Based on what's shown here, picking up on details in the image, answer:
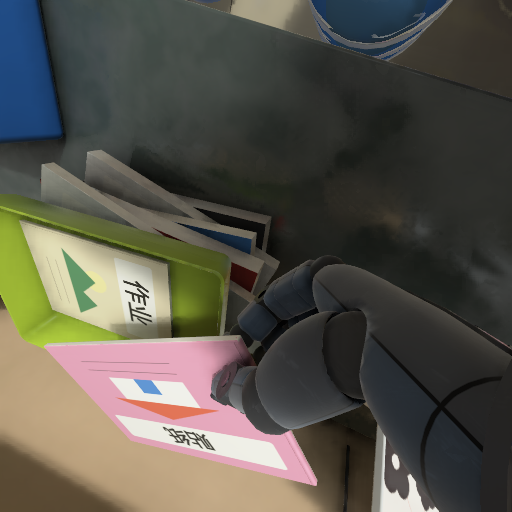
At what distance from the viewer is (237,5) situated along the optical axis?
529 millimetres

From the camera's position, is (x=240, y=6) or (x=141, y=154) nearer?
(x=141, y=154)

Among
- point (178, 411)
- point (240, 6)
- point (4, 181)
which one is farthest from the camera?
point (240, 6)

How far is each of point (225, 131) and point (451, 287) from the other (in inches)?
13.29

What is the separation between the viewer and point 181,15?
27.0cm

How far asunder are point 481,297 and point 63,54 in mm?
603

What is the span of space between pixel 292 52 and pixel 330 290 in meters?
0.27

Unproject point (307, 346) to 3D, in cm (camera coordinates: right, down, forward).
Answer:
(1.4, 2.5, 7.2)

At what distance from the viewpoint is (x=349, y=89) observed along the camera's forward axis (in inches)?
10.11

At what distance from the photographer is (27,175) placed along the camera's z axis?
0.44 metres

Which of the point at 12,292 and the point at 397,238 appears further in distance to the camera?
the point at 12,292

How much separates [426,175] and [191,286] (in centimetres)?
27.9

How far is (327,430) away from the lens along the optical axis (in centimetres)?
51.5

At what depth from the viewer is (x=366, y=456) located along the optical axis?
0.49m

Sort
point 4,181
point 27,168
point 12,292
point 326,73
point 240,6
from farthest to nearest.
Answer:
point 240,6 → point 4,181 → point 27,168 → point 12,292 → point 326,73

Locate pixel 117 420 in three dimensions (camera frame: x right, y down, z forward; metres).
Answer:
(-0.129, 0.153, 0.238)

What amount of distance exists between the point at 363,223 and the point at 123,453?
0.49 metres

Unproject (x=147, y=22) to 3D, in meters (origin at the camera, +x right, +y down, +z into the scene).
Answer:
(-0.119, -0.257, 0.282)

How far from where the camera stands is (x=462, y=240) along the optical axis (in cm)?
29.0

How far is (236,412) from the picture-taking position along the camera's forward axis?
0.15m

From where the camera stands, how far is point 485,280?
30.2cm

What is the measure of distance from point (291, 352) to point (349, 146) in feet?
0.88

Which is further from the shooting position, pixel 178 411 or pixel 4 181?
pixel 4 181
